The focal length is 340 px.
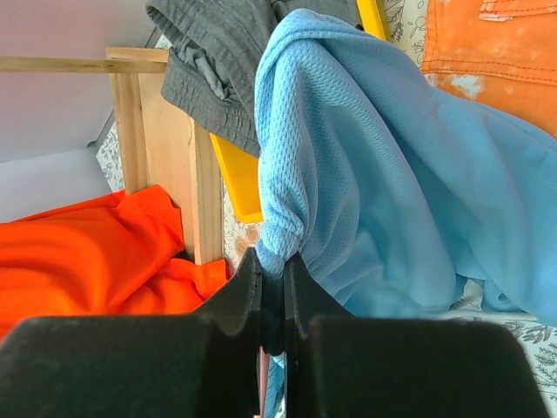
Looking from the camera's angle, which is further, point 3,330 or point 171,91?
point 3,330

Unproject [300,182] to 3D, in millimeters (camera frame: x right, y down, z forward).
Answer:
(7, -10, 116)

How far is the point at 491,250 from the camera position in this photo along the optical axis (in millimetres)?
230

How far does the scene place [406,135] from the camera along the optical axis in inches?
6.92

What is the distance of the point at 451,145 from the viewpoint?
188 millimetres

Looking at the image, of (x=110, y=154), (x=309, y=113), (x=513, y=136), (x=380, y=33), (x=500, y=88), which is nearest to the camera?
(x=309, y=113)

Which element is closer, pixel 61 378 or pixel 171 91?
pixel 61 378

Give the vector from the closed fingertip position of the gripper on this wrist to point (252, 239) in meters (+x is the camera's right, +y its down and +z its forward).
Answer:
(-0.040, 0.022, 0.394)

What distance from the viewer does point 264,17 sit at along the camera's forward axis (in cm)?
34.0

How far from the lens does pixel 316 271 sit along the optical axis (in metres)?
0.159

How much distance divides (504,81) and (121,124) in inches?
23.30

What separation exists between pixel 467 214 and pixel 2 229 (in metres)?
0.667

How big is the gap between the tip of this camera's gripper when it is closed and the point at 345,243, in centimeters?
3.7

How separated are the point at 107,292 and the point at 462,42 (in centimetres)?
54.1

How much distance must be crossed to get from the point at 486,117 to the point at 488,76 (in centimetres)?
6.6

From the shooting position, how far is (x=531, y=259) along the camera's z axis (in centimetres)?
22.4

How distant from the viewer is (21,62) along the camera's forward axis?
383mm

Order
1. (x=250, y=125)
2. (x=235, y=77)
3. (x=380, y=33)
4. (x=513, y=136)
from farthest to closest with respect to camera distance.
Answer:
(x=250, y=125)
(x=235, y=77)
(x=380, y=33)
(x=513, y=136)

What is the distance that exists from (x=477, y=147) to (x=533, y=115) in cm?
8.3

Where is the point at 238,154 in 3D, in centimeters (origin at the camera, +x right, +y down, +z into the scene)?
(-5.4, -7.8, 45.7)

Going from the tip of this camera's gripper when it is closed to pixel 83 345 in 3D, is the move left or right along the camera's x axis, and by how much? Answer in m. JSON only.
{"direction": "left", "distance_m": 0.017}

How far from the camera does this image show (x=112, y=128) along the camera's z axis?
2.471 ft

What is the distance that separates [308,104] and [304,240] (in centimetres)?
5.0

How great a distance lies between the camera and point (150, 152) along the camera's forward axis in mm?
659

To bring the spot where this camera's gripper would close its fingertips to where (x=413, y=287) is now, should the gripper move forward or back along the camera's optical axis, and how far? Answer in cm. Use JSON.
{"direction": "forward", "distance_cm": 9.2}

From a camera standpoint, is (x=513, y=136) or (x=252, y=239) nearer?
(x=513, y=136)

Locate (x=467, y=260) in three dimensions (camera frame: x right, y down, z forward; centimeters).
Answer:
(13.8, 3.5, 24.7)
